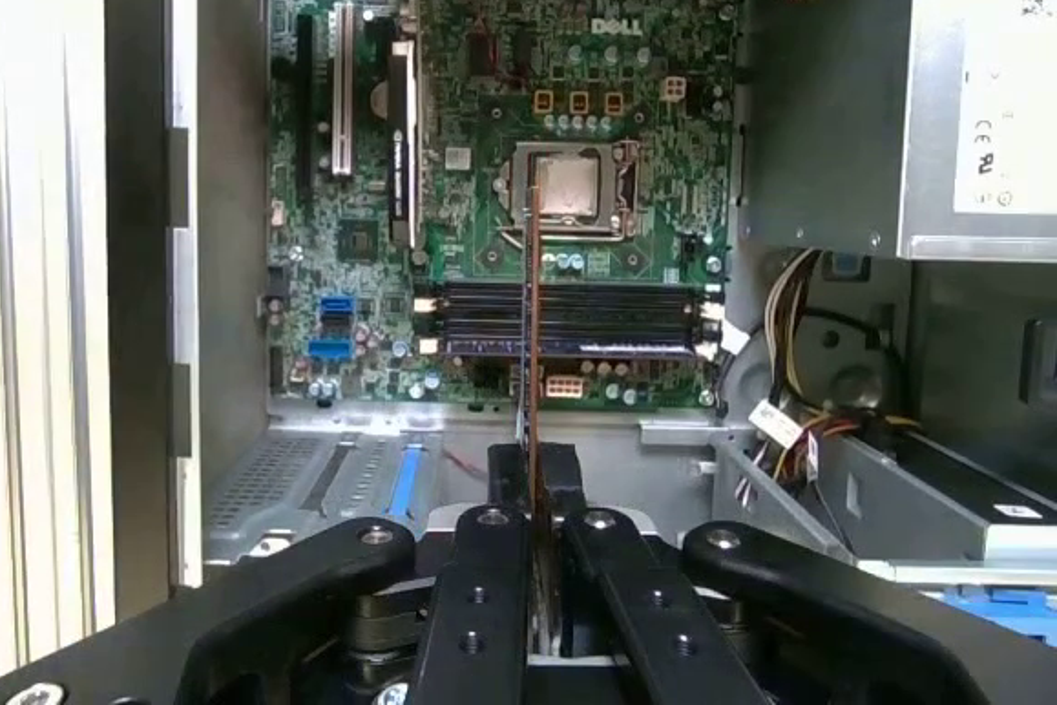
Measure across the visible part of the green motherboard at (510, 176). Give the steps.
Actual size ≈ 24.2 cm
Opposite edges: (271, 167), (727, 186)
Size in pixels = sqrt((727 - 271)^2 + (186 - 167)^2) = 456 px
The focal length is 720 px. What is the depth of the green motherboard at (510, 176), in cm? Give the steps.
Distance from the camera = focal length * actual size / size in pixels = 720 * 24.2 / 456 = 38.2 cm
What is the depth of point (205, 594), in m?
0.094
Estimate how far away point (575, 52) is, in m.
0.368
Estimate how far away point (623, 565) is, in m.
0.103
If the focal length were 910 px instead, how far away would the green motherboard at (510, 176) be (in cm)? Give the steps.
Distance from the camera = focal length * actual size / size in pixels = 910 * 24.2 / 456 = 48.3 cm
